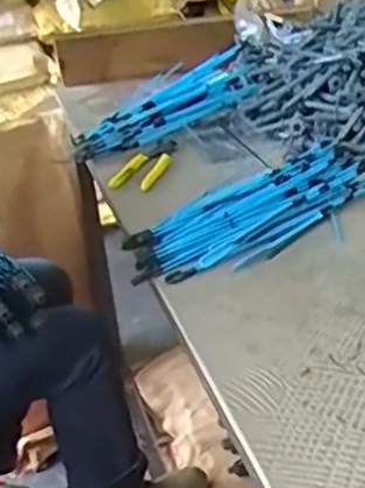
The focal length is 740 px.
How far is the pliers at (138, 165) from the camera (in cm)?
102.2
